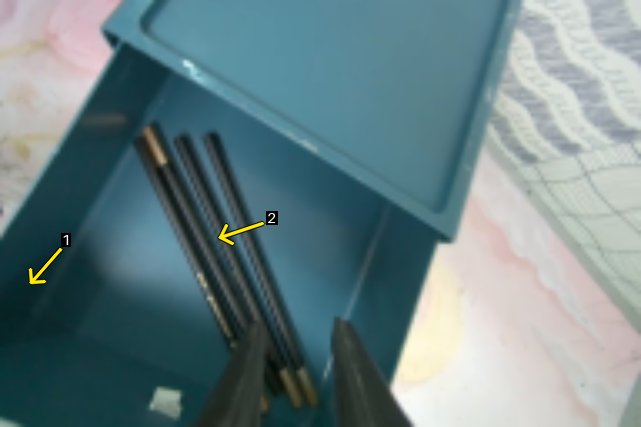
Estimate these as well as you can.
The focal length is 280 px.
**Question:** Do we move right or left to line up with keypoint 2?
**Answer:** left

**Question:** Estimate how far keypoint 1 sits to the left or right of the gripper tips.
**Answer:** left by 13.8 cm

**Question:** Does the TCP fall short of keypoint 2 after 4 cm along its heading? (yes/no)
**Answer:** yes

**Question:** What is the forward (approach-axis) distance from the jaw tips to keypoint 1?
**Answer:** 4.3 cm

